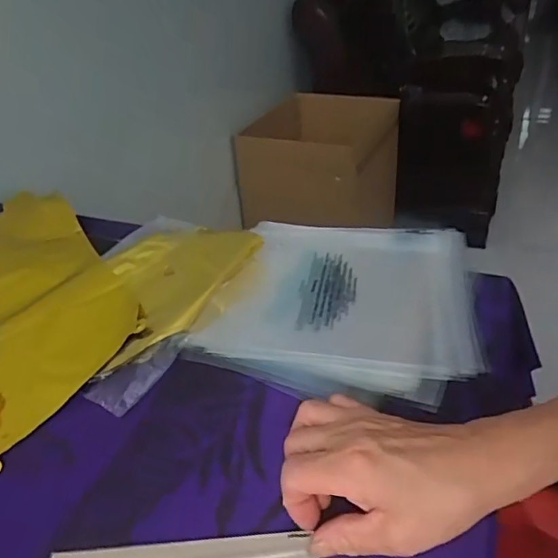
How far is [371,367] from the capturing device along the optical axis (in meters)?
0.41

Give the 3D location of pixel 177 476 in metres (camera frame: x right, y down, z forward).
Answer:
(-0.072, 0.141, 0.371)

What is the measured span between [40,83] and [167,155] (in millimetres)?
419

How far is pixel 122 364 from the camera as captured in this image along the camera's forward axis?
43.8 cm

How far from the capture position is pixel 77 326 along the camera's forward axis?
0.48 m

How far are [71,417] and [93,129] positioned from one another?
142.2 centimetres

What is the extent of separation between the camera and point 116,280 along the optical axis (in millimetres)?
530

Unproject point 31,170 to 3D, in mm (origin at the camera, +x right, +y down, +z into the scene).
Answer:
(-800, -352, 1683)

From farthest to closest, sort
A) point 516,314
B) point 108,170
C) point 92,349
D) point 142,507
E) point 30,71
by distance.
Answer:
1. point 108,170
2. point 30,71
3. point 516,314
4. point 92,349
5. point 142,507

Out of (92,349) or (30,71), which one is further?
(30,71)

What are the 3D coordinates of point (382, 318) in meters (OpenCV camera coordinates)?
(0.092, 0.035, 0.463)

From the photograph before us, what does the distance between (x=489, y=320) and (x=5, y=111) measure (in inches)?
61.81

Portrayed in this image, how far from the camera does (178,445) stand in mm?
392

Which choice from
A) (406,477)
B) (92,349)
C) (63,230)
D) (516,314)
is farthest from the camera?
(63,230)

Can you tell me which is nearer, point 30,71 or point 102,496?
point 102,496

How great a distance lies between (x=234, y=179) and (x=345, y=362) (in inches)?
52.43

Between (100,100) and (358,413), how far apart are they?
155.2 centimetres

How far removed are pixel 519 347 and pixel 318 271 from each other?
0.697ft

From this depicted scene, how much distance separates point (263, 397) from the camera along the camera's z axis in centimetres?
42.2

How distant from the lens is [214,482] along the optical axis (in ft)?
1.21

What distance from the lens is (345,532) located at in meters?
0.30

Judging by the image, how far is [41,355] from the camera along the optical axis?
46.1 cm

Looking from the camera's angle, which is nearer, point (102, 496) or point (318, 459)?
point (318, 459)
